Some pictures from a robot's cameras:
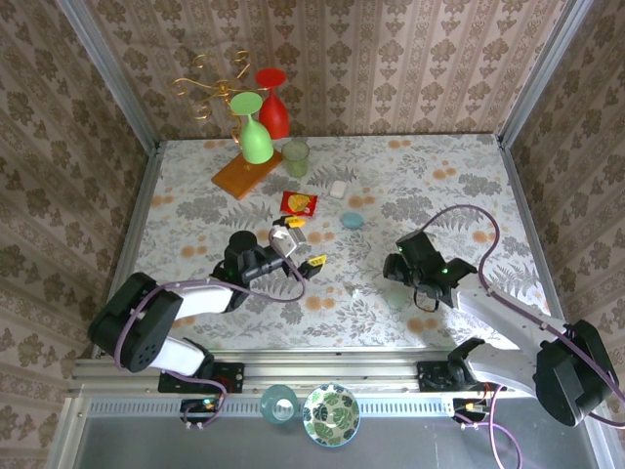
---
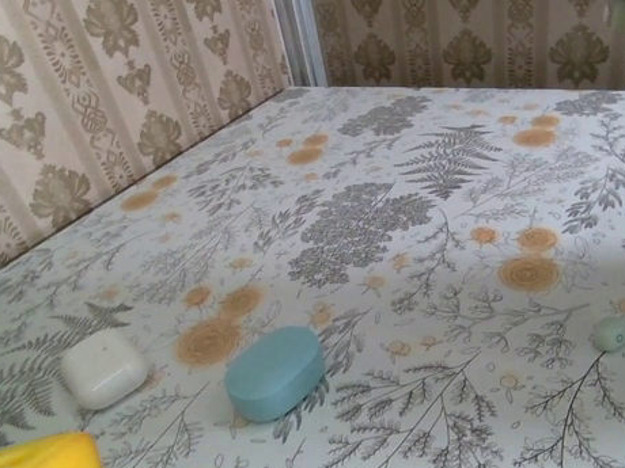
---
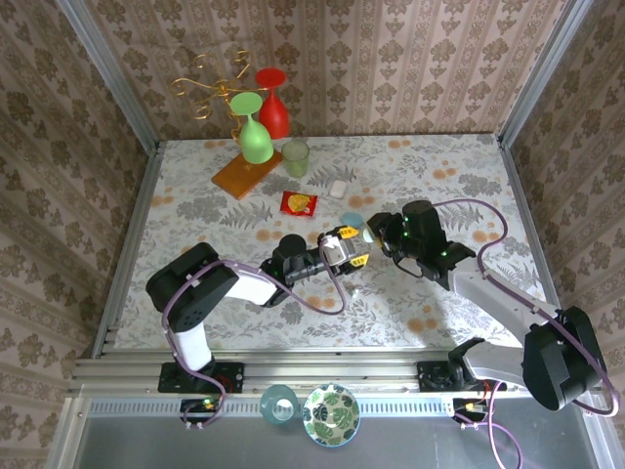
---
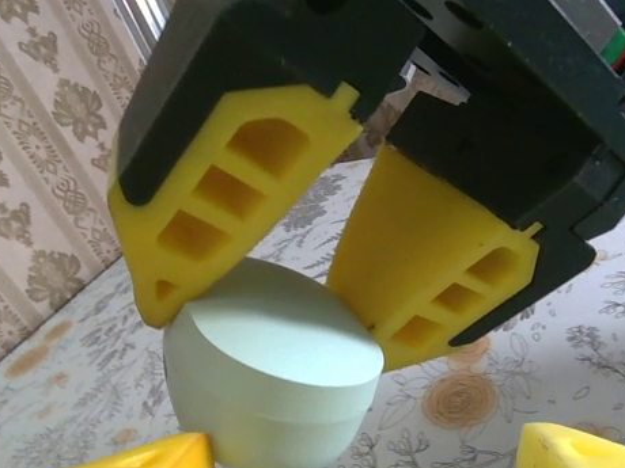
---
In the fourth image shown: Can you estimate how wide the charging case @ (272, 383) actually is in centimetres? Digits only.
4.1
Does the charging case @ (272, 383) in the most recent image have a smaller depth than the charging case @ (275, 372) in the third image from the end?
yep
